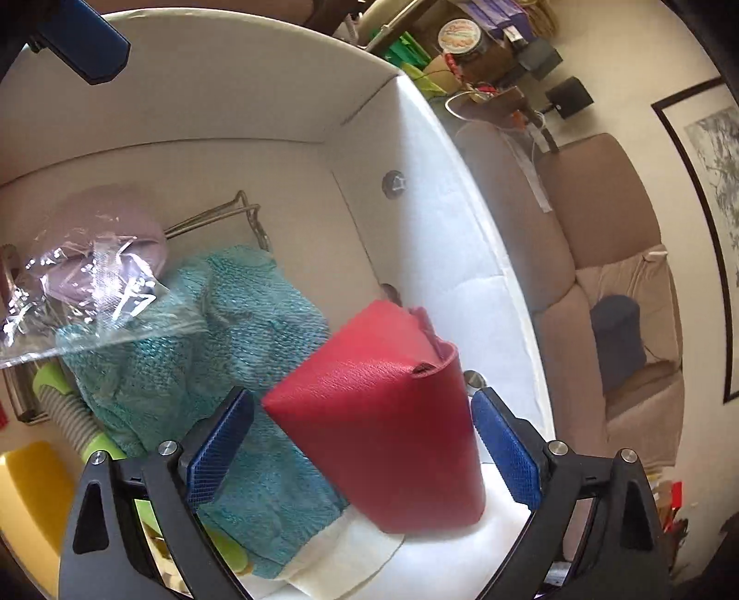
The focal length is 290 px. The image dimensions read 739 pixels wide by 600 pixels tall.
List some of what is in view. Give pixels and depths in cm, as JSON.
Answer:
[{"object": "red pouch", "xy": [388, 415], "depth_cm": 8.6}, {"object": "teal knitted cloth", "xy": [230, 323], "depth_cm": 11.2}]

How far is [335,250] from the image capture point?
20.3cm

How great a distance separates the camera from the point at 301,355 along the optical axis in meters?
0.129

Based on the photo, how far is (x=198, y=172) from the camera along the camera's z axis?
0.149m

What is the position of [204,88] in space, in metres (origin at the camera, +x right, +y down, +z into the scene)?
(-0.093, -0.128, 0.110)

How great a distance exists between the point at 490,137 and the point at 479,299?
805mm

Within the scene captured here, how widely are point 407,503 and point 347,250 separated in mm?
171

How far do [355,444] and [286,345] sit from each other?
0.182 feet

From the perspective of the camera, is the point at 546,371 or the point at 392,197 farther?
the point at 546,371

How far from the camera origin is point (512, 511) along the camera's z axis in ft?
0.395

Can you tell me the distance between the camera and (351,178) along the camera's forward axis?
211mm

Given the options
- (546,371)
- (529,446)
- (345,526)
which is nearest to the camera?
(529,446)

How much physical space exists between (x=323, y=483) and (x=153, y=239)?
0.145 metres

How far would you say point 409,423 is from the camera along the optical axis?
87 mm

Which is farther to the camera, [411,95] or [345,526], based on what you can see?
[411,95]

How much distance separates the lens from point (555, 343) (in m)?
0.674

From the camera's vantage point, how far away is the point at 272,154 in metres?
0.189

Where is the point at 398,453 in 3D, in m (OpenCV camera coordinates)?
(0.013, 0.053, 0.093)
